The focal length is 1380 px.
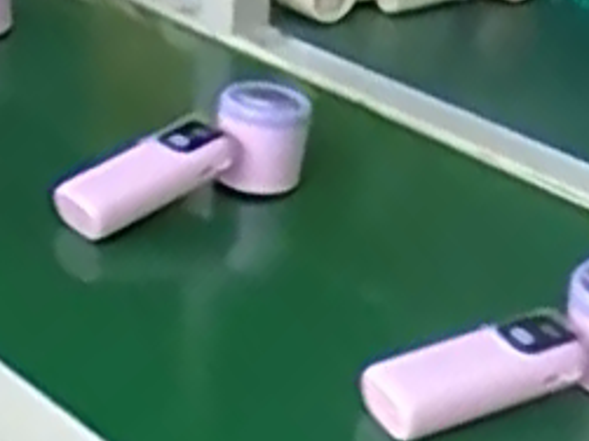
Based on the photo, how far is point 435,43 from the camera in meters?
1.215

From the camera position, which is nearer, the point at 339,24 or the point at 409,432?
the point at 409,432

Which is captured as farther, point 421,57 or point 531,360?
point 421,57

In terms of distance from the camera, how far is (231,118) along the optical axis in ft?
2.744

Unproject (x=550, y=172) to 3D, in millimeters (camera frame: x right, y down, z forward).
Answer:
(171, -32, 925)

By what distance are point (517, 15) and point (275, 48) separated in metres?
0.249

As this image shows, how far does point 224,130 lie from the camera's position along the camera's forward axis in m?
0.836

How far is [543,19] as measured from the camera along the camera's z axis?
1.225 m

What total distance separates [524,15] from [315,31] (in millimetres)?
203

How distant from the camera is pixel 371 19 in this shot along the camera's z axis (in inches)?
47.19

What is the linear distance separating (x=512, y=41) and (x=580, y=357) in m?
0.606

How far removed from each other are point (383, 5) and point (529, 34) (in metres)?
0.137

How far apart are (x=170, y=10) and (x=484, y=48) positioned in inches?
10.97

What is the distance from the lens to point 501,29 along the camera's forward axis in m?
1.231

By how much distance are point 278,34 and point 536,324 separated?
1.685 feet

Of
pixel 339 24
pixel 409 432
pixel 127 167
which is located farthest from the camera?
pixel 339 24

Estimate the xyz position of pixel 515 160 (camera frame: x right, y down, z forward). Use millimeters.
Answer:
(148, -40, 928)

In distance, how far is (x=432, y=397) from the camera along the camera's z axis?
0.634 meters

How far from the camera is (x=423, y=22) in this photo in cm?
121.9

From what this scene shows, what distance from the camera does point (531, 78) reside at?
1216mm

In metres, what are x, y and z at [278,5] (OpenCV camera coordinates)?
(-0.013, -0.174, 1.131)

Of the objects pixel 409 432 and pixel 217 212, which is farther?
pixel 217 212

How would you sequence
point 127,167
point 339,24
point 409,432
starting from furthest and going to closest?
point 339,24 → point 127,167 → point 409,432
